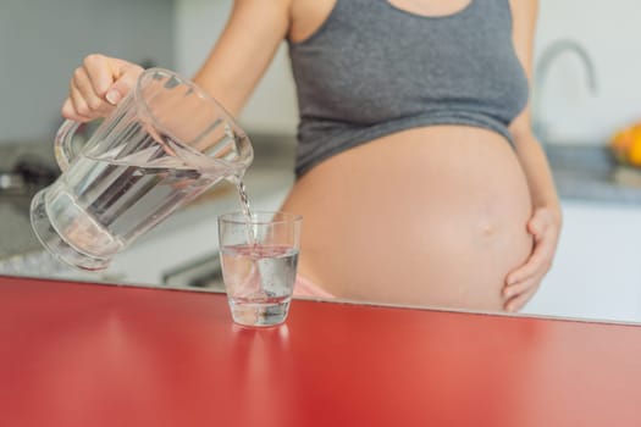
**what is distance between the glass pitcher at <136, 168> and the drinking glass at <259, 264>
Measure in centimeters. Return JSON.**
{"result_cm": 13.4}

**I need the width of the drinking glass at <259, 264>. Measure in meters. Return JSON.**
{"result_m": 0.066}

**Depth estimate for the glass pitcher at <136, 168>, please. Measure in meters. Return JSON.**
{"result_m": 1.065}

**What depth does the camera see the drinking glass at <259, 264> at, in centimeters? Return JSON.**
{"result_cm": 110.0}

